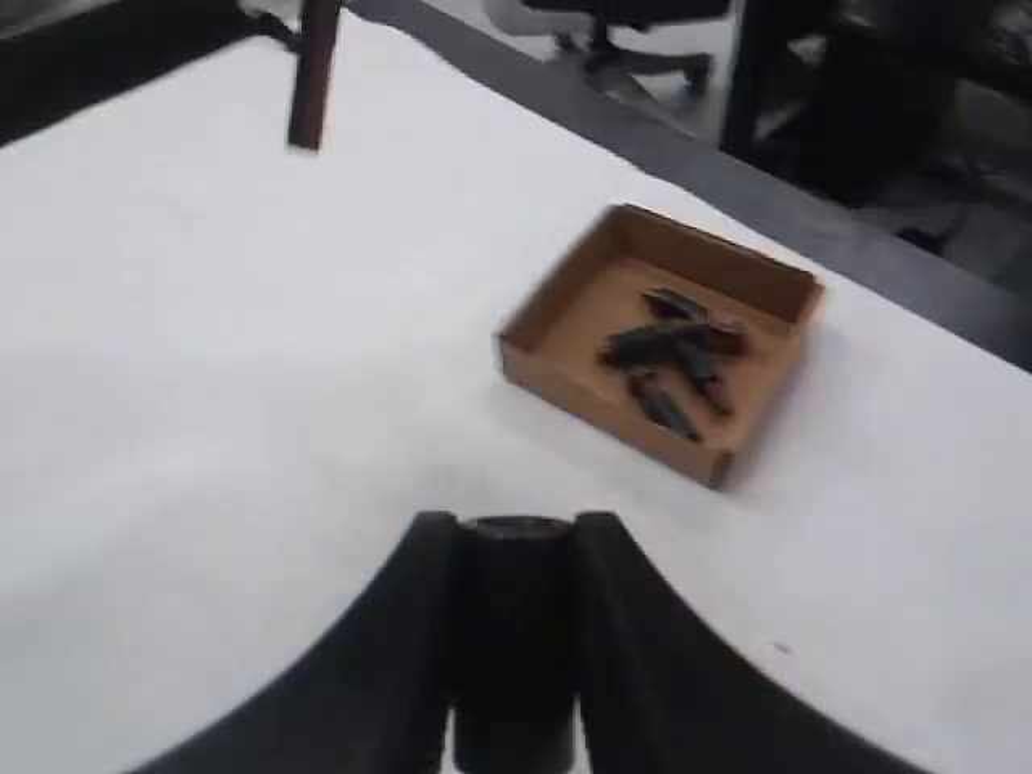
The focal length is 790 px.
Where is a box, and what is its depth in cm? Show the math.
Location: (565, 331)
Endpoints: (552, 270), (780, 393)
Span in pixels = √((780 - 552)² + (393 - 270)²) = 259 px
Real span ≈ 16.3 cm
Distance = focal length × real span / span in pixels = 790 × 16.3 / 259 = 49.7 cm
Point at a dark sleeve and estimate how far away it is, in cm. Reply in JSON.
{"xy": [513, 637], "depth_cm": 10.3}
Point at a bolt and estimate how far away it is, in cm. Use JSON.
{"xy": [310, 73], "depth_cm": 25.4}
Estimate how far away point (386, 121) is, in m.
0.701
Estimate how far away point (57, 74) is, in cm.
109.8
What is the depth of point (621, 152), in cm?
67.1
